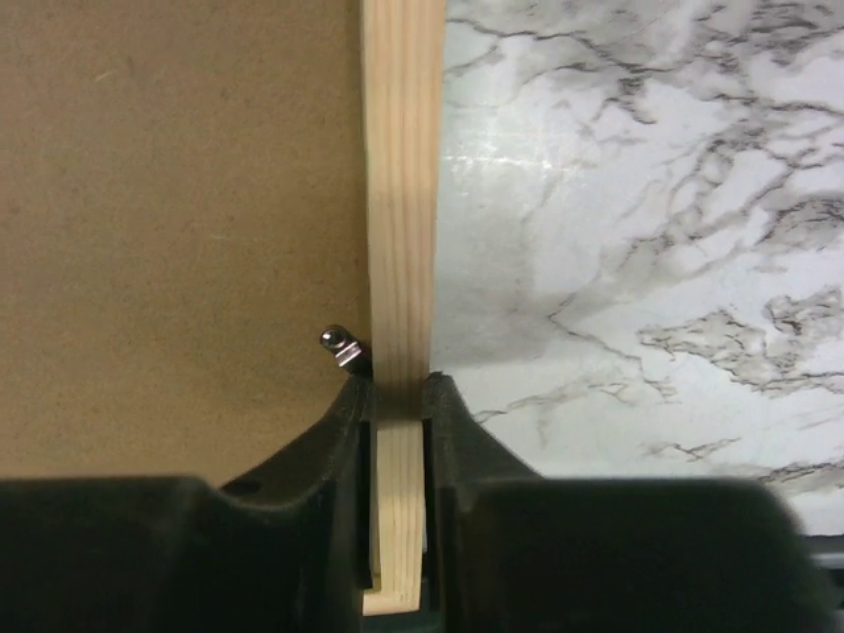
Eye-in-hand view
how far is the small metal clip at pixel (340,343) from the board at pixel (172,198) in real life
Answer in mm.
approx 55 millimeters
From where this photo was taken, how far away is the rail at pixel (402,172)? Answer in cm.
Somewhere near 11.6 centimeters.
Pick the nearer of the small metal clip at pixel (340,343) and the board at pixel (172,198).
The board is closest.
